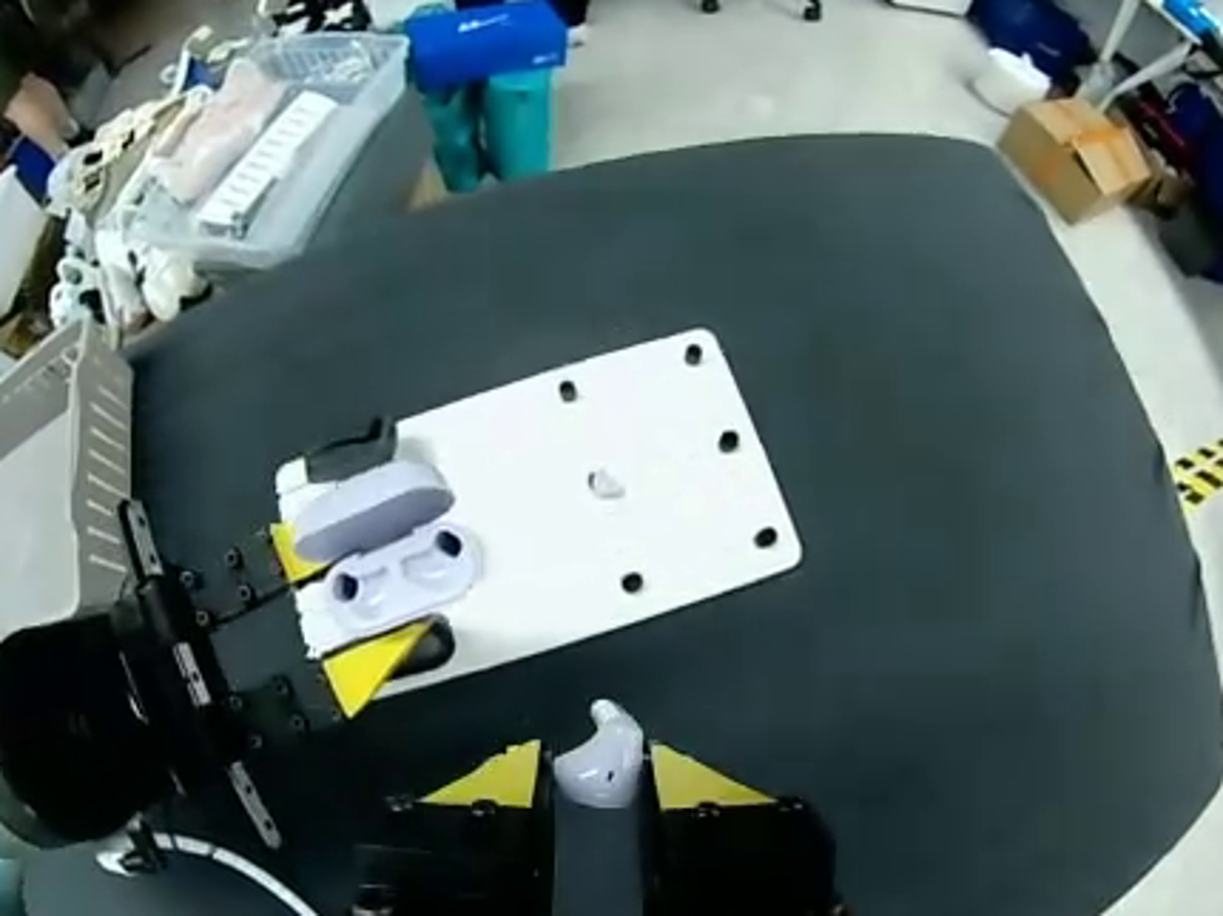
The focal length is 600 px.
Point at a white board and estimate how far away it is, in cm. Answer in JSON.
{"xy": [615, 482], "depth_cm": 31.7}
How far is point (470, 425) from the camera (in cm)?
35.7
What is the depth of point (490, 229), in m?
0.402
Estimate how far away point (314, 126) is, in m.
0.583
